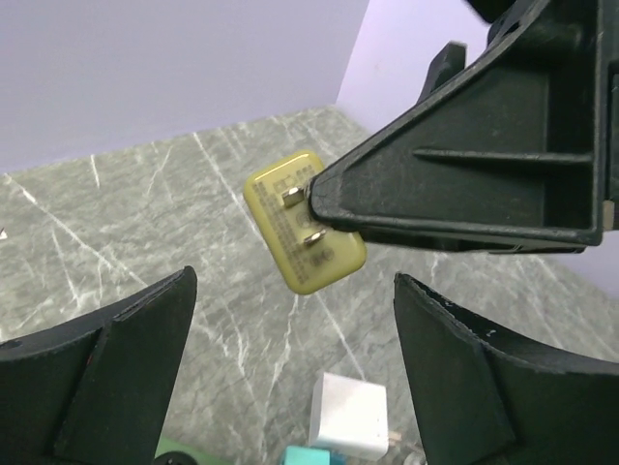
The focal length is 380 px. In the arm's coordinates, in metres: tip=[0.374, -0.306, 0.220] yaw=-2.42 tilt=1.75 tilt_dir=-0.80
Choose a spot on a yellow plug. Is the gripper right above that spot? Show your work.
Yellow plug: pixel (305, 221)
Where the gripper would land: (227, 462)
Offset right in the picture ≈ -0.005 m (measured parallel to the ground, though from here the point appears right of the landing spot)
Offset up in the picture ≈ -0.015 m (measured parallel to the ground, though from here the point appears above the landing spot)
Picture right, in the arm's axes = (cos(yaw), sin(yaw)) = (cos(-2.42), sin(-2.42)) = (-0.751, -0.661)
Picture up, in the arm's axes = (-sin(yaw), cos(yaw)) = (0.661, -0.751)
Move = offset right × picture right + offset up × picture up = -0.005 × (-0.751, -0.661) + (-0.015) × (0.661, -0.751) = (-0.006, 0.015) m
Goal = tip + move = (0.374, -0.306) + (-0.006, 0.015) = (0.368, -0.291) m
Distance to move = √((-0.006)² + 0.015²) = 0.016 m
Lined up (within 0.02 m)? 0.016 < 0.02, so yes
